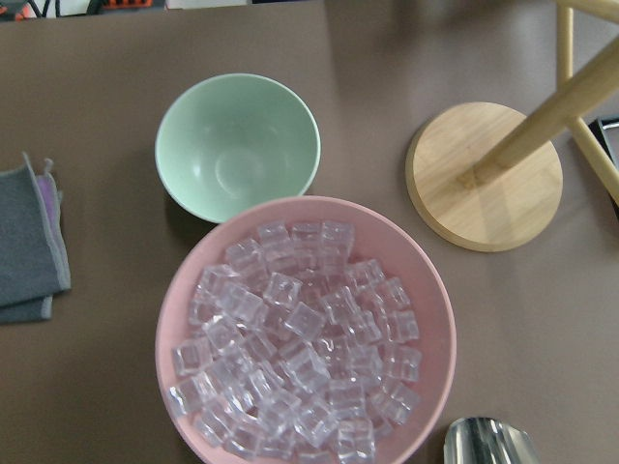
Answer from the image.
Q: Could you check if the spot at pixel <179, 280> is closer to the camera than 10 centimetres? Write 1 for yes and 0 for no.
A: 0
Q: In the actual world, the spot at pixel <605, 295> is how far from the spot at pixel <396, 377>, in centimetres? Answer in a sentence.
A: The spot at pixel <605, 295> and the spot at pixel <396, 377> sit about 22.4 centimetres from each other.
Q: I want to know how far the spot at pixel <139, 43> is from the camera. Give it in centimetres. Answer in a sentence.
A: In camera coordinates, the spot at pixel <139, 43> has a depth of 46.4 centimetres.
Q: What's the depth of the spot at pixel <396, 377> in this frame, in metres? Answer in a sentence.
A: The distance between the lens and the spot at pixel <396, 377> is 0.341 metres.
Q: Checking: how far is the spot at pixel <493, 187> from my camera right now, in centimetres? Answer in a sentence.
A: The range from the camera to the spot at pixel <493, 187> is 43.0 centimetres.
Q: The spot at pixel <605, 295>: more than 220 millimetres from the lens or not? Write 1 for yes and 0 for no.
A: 1
